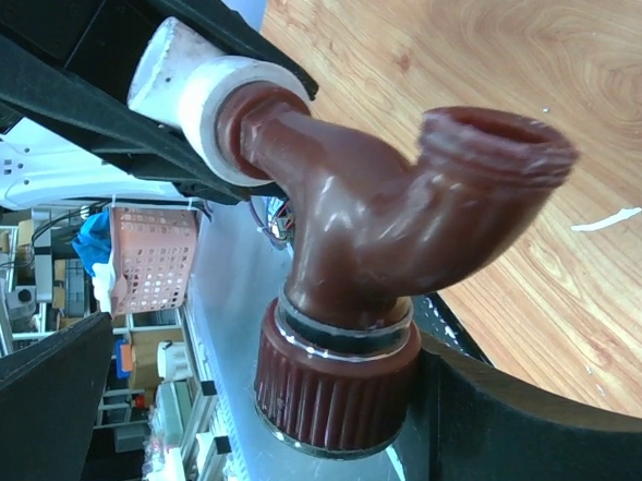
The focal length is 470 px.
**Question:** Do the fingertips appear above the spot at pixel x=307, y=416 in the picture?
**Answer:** Yes.

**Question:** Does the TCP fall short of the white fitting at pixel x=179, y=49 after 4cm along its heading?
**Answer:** Yes.

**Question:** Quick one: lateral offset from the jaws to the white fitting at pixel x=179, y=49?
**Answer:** Left by 2.1cm.

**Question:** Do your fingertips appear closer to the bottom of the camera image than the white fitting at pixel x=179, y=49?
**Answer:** Yes.

